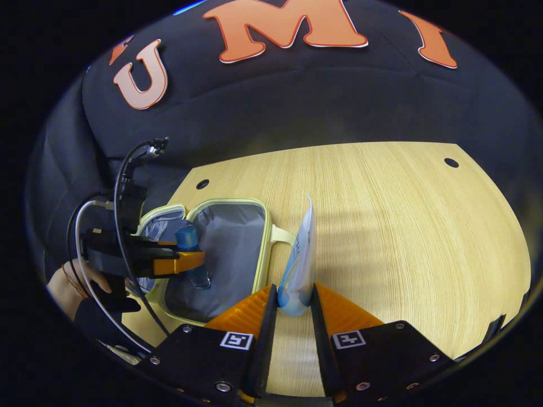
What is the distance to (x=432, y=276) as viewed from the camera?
204mm

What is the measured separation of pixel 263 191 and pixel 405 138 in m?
0.506

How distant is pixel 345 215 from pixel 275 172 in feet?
0.876

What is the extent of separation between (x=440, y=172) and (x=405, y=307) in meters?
0.426

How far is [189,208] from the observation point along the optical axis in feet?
1.856

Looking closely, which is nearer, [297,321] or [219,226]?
[297,321]

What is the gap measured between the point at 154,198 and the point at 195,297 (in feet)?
2.127

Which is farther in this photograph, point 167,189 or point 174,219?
point 167,189

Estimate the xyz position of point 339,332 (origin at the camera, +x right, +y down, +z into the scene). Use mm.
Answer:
(32, 74, 66)

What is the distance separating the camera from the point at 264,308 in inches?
4.00

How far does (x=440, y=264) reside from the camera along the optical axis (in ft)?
0.690

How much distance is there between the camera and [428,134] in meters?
0.394

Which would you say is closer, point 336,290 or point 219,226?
point 336,290

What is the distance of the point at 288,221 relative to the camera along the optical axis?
1.314 ft

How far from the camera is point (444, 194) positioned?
30.0 centimetres

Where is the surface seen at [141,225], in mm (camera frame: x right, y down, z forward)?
(-406, 71, 455)

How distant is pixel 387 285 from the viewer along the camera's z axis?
0.234 metres

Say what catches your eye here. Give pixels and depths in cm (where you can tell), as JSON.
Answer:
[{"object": "white-and-blue tube", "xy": [301, 256]}, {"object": "wooden table", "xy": [407, 226], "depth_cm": 29.3}]
